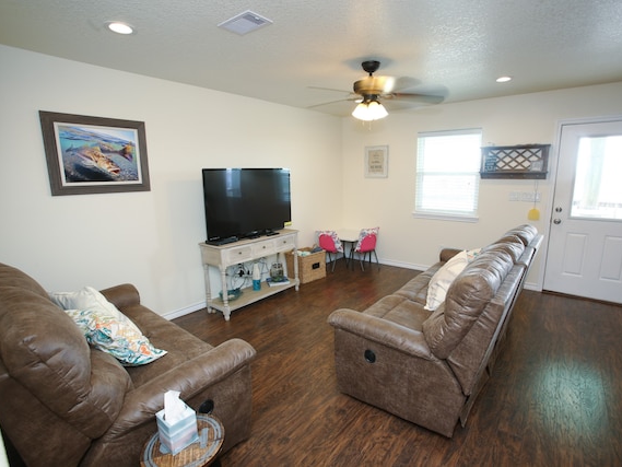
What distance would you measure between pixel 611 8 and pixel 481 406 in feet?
8.28

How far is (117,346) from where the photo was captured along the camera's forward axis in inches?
68.1

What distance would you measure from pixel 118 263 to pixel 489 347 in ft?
10.1

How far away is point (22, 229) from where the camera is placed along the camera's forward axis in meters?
2.57

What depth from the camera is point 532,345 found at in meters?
2.85

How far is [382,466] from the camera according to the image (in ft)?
5.72

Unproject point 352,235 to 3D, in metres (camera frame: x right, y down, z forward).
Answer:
(0.68, 0.03, 5.24)

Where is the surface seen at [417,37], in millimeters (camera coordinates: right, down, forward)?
(735, -1351, 2232)

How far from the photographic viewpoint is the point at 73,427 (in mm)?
1293

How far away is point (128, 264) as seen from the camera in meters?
3.16

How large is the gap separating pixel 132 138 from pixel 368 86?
2.18 m

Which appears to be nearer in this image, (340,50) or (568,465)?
(568,465)

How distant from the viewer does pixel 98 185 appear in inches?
115

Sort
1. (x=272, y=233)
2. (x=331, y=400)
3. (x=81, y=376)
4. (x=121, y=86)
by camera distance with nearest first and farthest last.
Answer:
(x=81, y=376)
(x=331, y=400)
(x=121, y=86)
(x=272, y=233)

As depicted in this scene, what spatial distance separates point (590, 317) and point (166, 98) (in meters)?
4.88

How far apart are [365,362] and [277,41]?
7.42ft

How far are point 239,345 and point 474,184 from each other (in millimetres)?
3930

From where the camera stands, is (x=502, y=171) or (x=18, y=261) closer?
(x=18, y=261)

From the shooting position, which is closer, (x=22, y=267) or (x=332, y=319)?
(x=332, y=319)

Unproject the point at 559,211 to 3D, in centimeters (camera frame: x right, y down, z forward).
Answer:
(298, -26, 383)

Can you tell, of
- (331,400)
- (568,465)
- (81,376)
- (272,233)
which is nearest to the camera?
(81,376)

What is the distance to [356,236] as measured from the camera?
204 inches

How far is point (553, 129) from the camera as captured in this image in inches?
147
